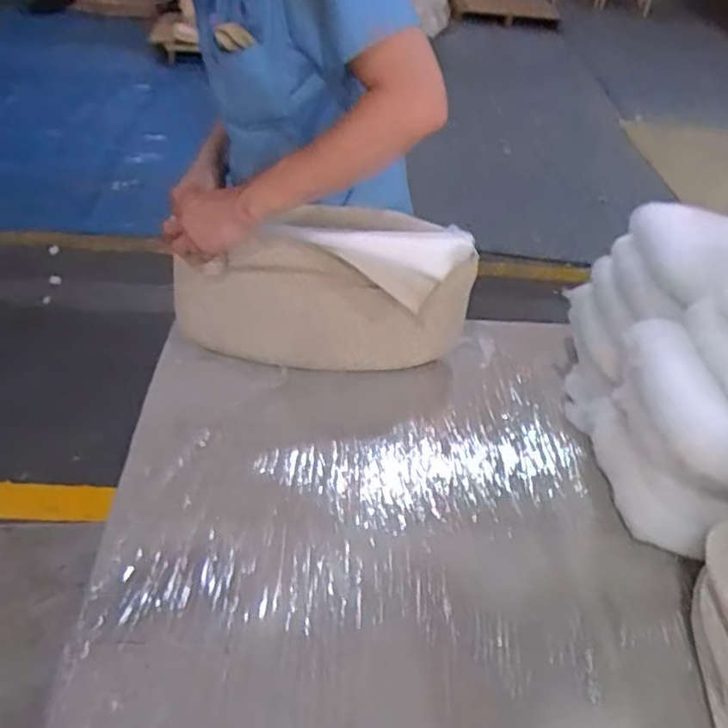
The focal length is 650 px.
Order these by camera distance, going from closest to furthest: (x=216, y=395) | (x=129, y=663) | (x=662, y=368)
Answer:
1. (x=129, y=663)
2. (x=662, y=368)
3. (x=216, y=395)

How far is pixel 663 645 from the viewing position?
0.744 m

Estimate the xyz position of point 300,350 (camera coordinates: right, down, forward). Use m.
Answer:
(-0.101, -0.021, 1.038)

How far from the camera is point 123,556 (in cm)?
76.3

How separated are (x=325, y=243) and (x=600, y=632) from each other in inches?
24.46

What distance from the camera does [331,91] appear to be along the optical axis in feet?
2.682

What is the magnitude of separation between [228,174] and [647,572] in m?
0.866

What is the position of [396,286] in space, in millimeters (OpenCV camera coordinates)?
(48, -114, 959)

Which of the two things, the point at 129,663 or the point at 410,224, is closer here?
the point at 129,663

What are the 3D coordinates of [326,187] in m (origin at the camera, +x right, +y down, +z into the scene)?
(-0.049, -0.232, 0.849)

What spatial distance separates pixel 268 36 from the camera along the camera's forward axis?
0.939m

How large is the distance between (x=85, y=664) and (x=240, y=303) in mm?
528

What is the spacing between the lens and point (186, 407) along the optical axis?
94.5 cm

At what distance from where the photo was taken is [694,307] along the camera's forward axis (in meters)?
0.774

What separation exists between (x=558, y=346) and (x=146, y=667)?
765mm

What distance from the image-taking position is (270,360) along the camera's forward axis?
1.045 metres

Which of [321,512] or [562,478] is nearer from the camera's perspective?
[321,512]

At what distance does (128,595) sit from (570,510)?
583mm

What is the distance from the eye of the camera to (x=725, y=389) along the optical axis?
2.315 ft

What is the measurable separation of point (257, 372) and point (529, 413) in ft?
1.410

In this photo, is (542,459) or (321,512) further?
(542,459)

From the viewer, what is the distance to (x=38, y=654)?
4.856ft

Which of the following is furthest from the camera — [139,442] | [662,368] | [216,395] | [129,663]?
[216,395]
